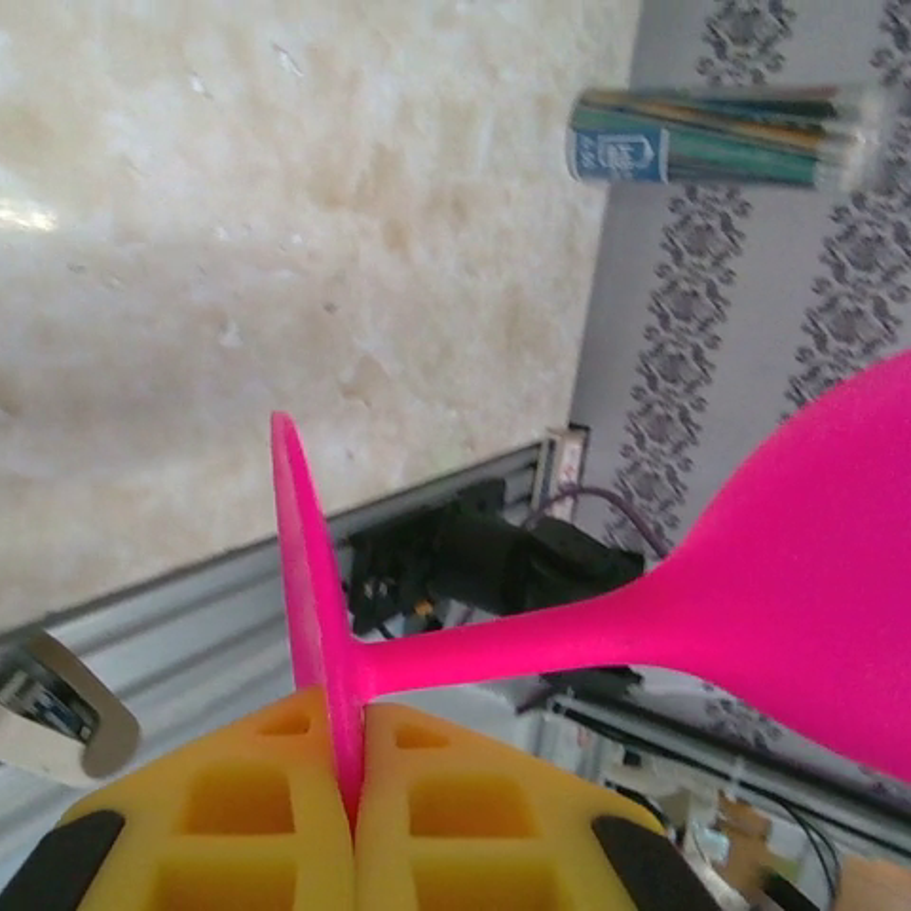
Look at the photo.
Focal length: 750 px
How long is the blue label from one end to the other?
=> 7.0 centimeters
What gripper opening do I need for the blue label?
=> 3.4 centimeters
What's the camera's distance to the blue label?
=> 55.2 centimeters
